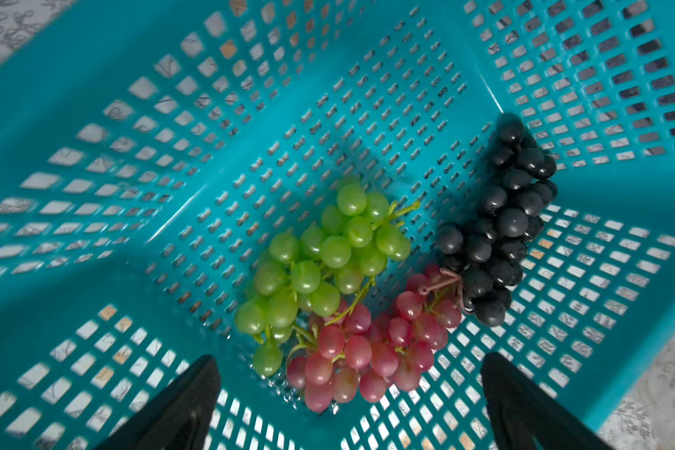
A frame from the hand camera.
[request] Which way is the teal basket at 80,55 from the hand, and how far along each of the hand's axes?
[reply] 7.1 centimetres to the left / 9.0 centimetres up / 2.0 centimetres forward.
